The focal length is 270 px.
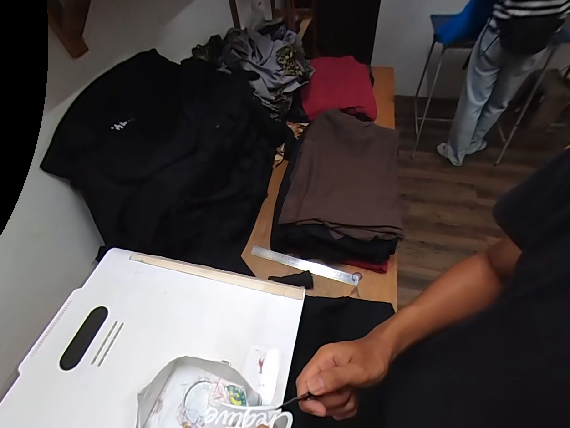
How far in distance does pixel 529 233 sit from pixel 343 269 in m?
0.53

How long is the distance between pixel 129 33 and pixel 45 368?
1.14m

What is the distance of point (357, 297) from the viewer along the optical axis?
0.74 metres

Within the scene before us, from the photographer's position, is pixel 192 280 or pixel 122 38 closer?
pixel 192 280

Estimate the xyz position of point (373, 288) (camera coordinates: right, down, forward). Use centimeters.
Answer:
(24.4, 20.6, 75.2)

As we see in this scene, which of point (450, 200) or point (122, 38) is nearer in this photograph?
point (122, 38)

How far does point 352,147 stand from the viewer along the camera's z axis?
3.177 feet

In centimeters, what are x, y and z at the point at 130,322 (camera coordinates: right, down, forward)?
(-32.2, 22.6, 56.6)

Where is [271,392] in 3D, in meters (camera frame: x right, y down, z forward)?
(-0.024, 0.313, 0.476)

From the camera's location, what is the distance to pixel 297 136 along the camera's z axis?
1.14 metres

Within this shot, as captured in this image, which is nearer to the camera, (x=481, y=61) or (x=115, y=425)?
(x=115, y=425)

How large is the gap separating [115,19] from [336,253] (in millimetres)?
1163

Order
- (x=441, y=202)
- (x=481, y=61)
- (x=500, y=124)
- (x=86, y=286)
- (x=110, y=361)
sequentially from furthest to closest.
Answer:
(x=500, y=124)
(x=441, y=202)
(x=481, y=61)
(x=86, y=286)
(x=110, y=361)

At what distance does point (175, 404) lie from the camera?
0.48 meters

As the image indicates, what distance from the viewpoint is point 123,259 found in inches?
25.86

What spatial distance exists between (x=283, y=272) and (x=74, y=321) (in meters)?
0.50

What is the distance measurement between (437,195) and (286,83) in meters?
1.36

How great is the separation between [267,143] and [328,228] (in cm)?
47.5

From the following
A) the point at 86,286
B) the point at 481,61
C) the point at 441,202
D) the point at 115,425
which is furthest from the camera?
the point at 441,202

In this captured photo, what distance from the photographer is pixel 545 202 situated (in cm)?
27.5

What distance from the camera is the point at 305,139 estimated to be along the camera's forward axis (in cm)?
92.9

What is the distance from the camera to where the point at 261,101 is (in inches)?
42.15

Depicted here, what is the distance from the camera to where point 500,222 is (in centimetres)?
32.7
